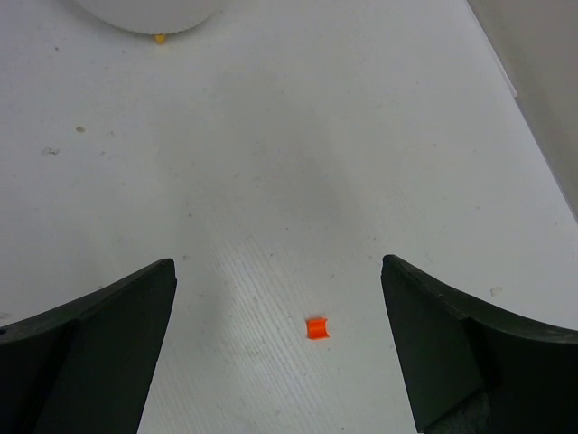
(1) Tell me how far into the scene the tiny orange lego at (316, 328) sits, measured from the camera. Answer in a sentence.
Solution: Seen from the camera, the tiny orange lego at (316, 328) lies at a depth of 30.5 centimeters.
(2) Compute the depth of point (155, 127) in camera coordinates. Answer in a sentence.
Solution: From the lens, point (155, 127) is about 29.7 centimeters away.
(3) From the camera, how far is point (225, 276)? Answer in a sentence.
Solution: From where the picture was taken, point (225, 276) is about 29.2 centimeters away.
